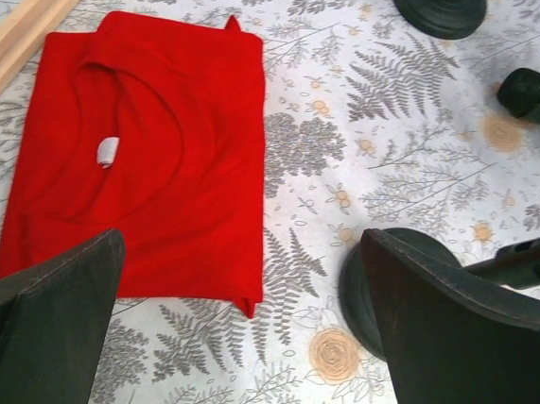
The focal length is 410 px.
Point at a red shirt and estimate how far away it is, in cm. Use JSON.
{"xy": [152, 82], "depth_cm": 35.0}
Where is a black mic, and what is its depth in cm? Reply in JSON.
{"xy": [539, 102], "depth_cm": 39.2}
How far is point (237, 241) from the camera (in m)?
0.32
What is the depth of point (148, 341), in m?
0.30
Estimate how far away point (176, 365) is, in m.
0.30
